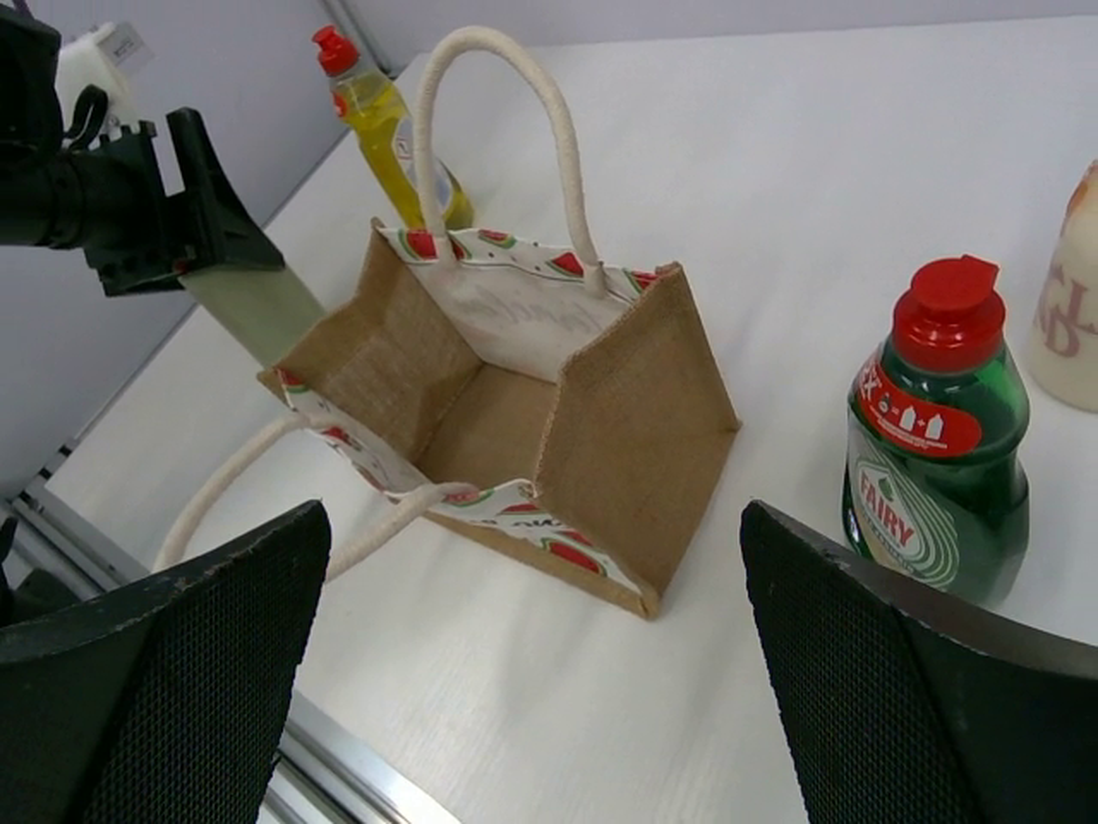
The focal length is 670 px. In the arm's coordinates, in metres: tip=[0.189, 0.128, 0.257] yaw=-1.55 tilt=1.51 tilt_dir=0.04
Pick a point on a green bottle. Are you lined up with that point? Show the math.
Green bottle: pixel (935, 488)
Spot straight below the gripper: (712, 731)
Gap right in the image ≈ 0.107 m
Gap up in the image ≈ 0.048 m
Image right, in the arm's axes = (cos(yaw), sin(yaw)) = (cos(-1.55), sin(-1.55)) = (0.021, -1.000)
Image up, in the arm's axes = (-sin(yaw), cos(yaw)) = (1.000, 0.021)
Move = gap right * image right + gap up * image up = 0.107 * (0.021, -1.000) + 0.048 * (1.000, 0.021) = (0.050, -0.106) m
New position = tip + move = (0.189, 0.128) + (0.050, -0.106) = (0.239, 0.022) m
Distance to move = sqrt(0.050^2 + (-0.106)^2) = 0.117 m
Lined up (within 0.02 m)? 0.117 >= 0.02, so no
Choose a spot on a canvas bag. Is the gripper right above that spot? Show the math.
Canvas bag: pixel (527, 373)
Spot straight below the gripper: (712, 731)
Gap right in the image ≈ -0.098 m
Gap up in the image ≈ 0.253 m
Image right, in the arm's axes = (cos(yaw), sin(yaw)) = (cos(-1.55), sin(-1.55)) = (0.021, -1.000)
Image up, in the arm's axes = (-sin(yaw), cos(yaw)) = (1.000, 0.021)
Move = gap right * image right + gap up * image up = -0.098 * (0.021, -1.000) + 0.253 * (1.000, 0.021) = (0.251, 0.103) m
New position = tip + move = (0.189, 0.128) + (0.251, 0.103) = (0.440, 0.231) m
Distance to move = sqrt(0.251^2 + 0.103^2) = 0.271 m
Lined up (within 0.02 m)? 0.271 >= 0.02, so no
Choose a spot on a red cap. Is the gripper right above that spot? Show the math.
Red cap: pixel (947, 318)
Spot straight below the gripper: (712, 731)
Gap right in the image ≈ 0.110 m
Gap up in the image ≈ 0.066 m
Image right, in the arm's axes = (cos(yaw), sin(yaw)) = (cos(-1.55), sin(-1.55)) = (0.021, -1.000)
Image up, in the arm's axes = (-sin(yaw), cos(yaw)) = (1.000, 0.021)
Move = gap right * image right + gap up * image up = 0.110 * (0.021, -1.000) + 0.066 * (1.000, 0.021) = (0.068, -0.109) m
New position = tip + move = (0.189, 0.128) + (0.068, -0.109) = (0.257, 0.019) m
Distance to move = sqrt(0.068^2 + (-0.109)^2) = 0.128 m
Lined up (within 0.02 m)? 0.128 >= 0.02, so no
